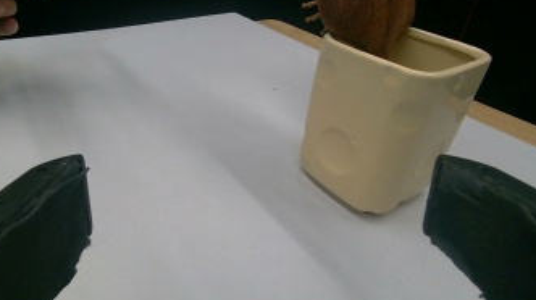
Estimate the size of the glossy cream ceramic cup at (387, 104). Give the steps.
Physical span ≈ 13.4 cm
Endpoints: (354, 207), (413, 29)
Span in the image = √((413 − 354)² + (207 − 29)²) = 188 px
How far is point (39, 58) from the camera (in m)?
0.447
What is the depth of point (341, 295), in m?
0.194
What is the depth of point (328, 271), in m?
0.207
